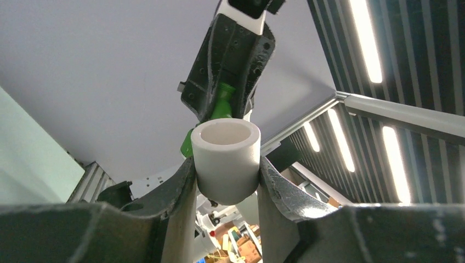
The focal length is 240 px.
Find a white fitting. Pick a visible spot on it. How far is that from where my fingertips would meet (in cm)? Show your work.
Where the fingertips would meet: pixel (230, 160), depth ≈ 14.9 cm
White fitting: pixel (225, 138), depth ≈ 12.5 cm
Forward = object depth - fingertip depth = 12.5 - 14.9 = -2.4 cm
Right of the fingertips ≈ -0.2 cm
Down from the fingertips ≈ -1.4 cm
Straight-line distance = √(forward² + right² + down²) = √((-2.4)² + (-0.2)² + (-1.4)²) = 2.8 cm
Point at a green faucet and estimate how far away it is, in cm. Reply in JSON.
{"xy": [221, 110], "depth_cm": 21.6}
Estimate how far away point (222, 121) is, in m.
0.126
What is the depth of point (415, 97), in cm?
211.0
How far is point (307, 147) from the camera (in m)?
5.065
